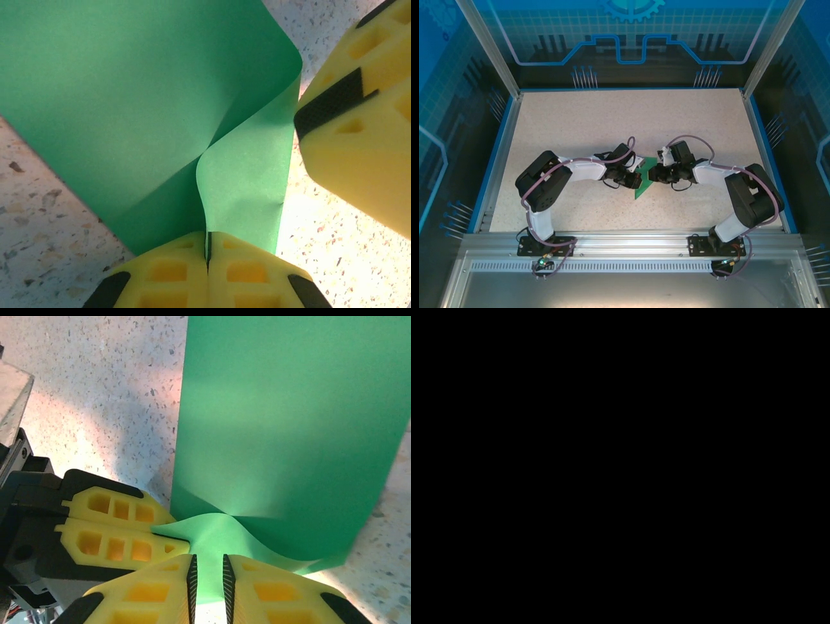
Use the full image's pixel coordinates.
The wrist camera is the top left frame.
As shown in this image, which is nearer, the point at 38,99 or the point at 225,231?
the point at 38,99

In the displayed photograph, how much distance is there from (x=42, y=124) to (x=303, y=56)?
0.107 meters

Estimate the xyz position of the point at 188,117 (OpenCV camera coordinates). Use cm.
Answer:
(-0.6, -1.3, 8.9)

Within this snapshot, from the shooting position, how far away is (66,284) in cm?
7.5

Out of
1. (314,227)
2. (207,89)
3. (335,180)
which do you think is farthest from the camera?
(314,227)

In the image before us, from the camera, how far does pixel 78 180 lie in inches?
2.91

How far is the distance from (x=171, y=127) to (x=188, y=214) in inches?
1.28

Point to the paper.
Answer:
(142, 96)

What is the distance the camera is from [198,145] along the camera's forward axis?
0.092m

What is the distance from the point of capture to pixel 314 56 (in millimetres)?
118

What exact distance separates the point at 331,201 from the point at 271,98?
69 millimetres

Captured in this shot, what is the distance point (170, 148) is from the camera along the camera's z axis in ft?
0.284

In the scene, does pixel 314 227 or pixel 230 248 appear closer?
pixel 230 248

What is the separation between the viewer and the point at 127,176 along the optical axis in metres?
0.081

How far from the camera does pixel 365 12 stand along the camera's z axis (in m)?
0.134

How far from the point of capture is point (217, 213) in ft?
0.321

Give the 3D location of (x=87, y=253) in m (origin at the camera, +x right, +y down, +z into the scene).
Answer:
(-0.037, 0.031, 0.077)
